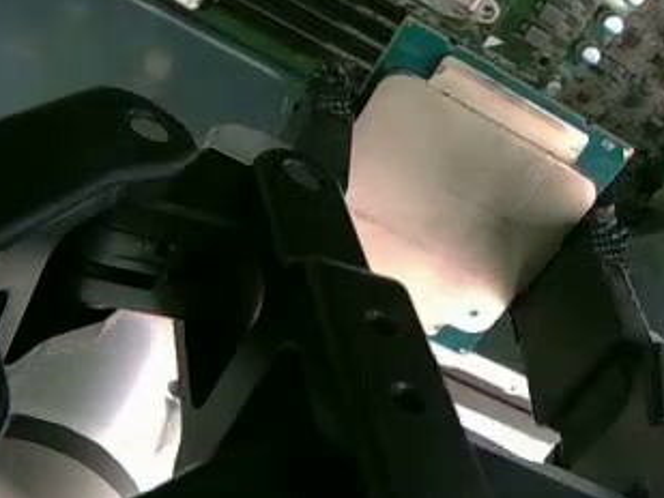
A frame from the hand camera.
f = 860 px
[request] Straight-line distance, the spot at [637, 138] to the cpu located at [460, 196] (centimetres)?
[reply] That's roughly 25 cm.
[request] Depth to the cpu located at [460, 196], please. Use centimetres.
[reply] Close to 14 cm.
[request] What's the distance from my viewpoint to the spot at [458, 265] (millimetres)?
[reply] Somewhere near 148 mm.
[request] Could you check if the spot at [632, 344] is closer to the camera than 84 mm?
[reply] No.
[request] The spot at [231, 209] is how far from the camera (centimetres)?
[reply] I'd say 11 cm.
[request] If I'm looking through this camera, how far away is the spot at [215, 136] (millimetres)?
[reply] The spot at [215, 136] sits about 121 mm away.
